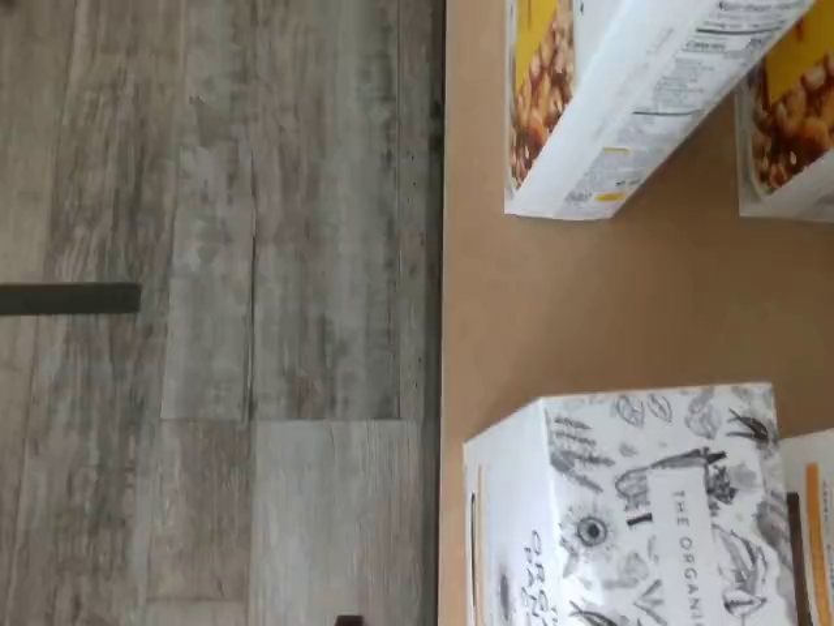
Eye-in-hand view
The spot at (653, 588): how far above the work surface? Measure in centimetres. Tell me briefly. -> Measured up from the work surface, the spot at (653, 588) is at 18.8 centimetres.
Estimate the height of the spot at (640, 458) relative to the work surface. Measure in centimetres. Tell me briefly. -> Relative to the work surface, the height of the spot at (640, 458) is 18.6 centimetres.
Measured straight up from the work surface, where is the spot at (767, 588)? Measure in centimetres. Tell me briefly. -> Relative to the work surface, the height of the spot at (767, 588) is 19.0 centimetres.
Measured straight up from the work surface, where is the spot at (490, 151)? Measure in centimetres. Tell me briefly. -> The spot at (490, 151) is 0.0 centimetres above the work surface.
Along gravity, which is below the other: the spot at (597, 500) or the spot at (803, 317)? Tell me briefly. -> Of the spot at (597, 500) and the spot at (803, 317), the spot at (803, 317) is lower.
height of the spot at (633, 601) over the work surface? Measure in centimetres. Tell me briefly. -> The spot at (633, 601) is 18.8 centimetres above the work surface.
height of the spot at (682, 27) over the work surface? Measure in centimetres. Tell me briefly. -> Measured up from the work surface, the spot at (682, 27) is at 17.6 centimetres.
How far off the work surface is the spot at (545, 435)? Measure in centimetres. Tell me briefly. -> The spot at (545, 435) is 18.2 centimetres above the work surface.
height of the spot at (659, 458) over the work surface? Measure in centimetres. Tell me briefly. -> Relative to the work surface, the height of the spot at (659, 458) is 18.6 centimetres.
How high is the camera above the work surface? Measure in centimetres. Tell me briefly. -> The lens's height over the work surface is 38.9 centimetres.
